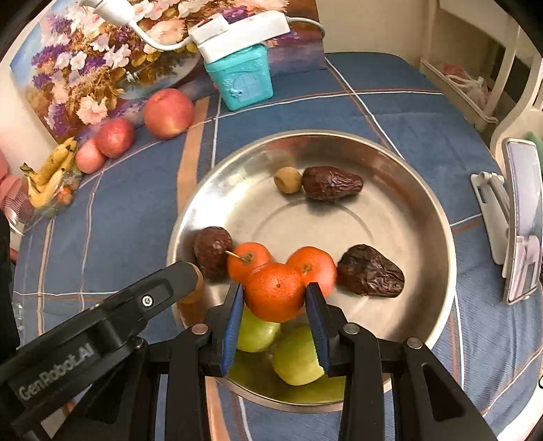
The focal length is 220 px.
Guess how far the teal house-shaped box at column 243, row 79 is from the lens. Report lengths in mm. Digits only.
238
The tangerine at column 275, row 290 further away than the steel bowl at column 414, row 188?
No.
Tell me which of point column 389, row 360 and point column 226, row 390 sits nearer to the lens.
point column 389, row 360
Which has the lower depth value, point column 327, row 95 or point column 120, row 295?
point column 120, row 295
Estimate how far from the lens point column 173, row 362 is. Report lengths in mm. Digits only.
56
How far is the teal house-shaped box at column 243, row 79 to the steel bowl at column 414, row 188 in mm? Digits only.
238
